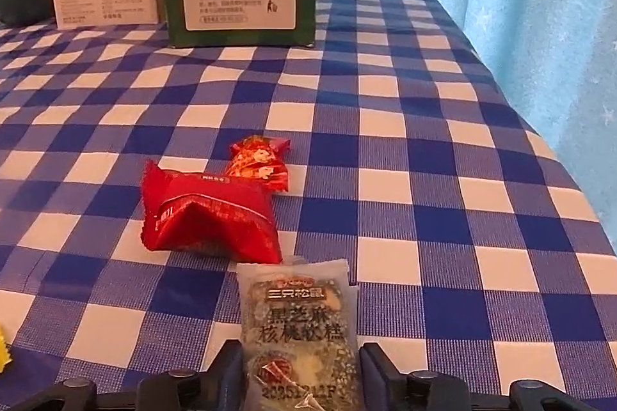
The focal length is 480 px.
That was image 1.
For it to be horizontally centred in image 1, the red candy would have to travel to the right.
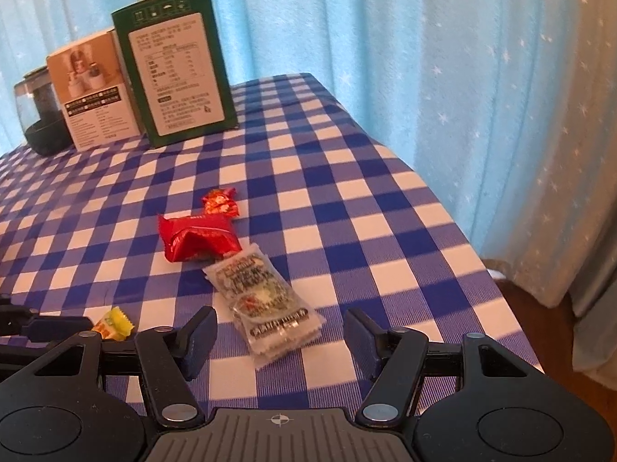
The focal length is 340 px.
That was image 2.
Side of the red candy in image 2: left.
